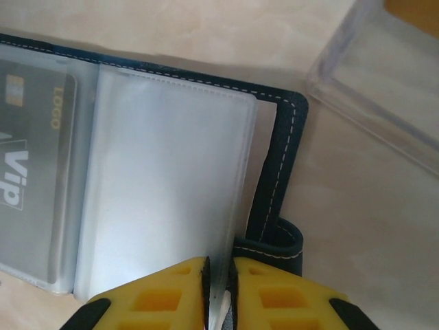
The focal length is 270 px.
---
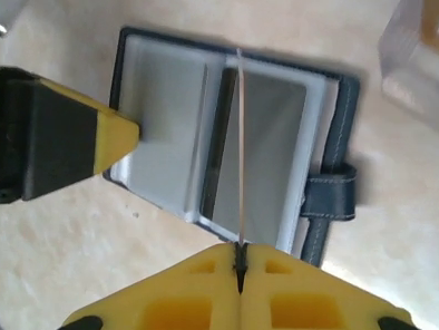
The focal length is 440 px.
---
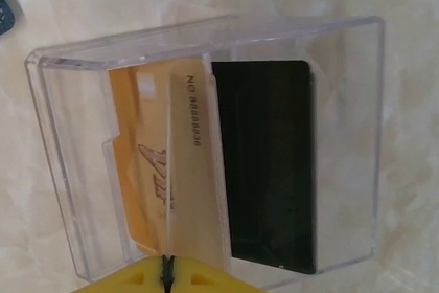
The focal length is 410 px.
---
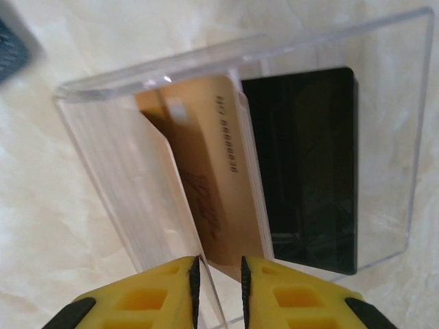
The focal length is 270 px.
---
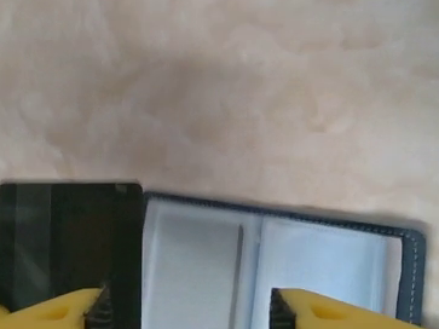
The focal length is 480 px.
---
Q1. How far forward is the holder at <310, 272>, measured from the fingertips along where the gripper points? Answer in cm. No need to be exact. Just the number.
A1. 10

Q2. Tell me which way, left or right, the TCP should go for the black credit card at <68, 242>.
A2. left

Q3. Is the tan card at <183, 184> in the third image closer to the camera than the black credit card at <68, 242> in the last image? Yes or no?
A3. Yes

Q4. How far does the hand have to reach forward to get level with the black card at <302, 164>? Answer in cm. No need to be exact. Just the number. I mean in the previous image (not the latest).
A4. 2

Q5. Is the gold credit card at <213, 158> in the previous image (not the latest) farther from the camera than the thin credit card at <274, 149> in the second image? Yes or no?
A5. No

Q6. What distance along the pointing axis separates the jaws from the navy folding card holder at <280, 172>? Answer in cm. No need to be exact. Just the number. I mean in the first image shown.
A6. 1

